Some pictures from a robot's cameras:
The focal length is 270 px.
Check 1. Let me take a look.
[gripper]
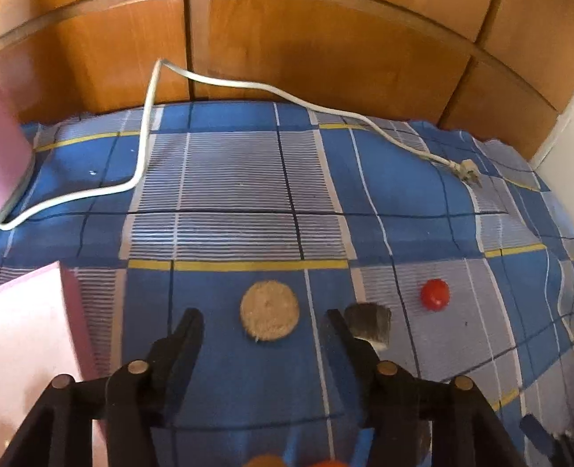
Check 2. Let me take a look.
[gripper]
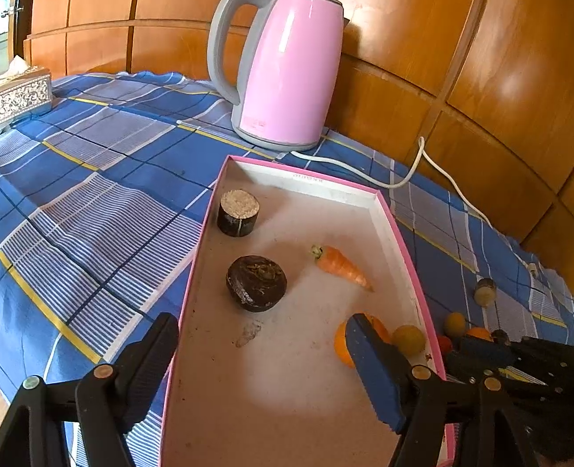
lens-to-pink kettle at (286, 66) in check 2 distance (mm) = 304
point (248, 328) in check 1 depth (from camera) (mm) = 143
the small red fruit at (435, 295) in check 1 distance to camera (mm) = 186
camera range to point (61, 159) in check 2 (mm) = 259
